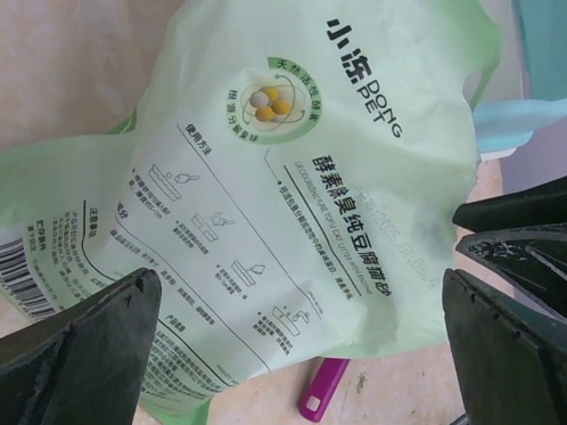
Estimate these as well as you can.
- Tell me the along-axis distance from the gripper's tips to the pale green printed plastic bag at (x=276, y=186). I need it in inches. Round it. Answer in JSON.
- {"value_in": 4}
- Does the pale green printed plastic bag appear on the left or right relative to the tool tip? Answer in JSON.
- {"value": "left"}
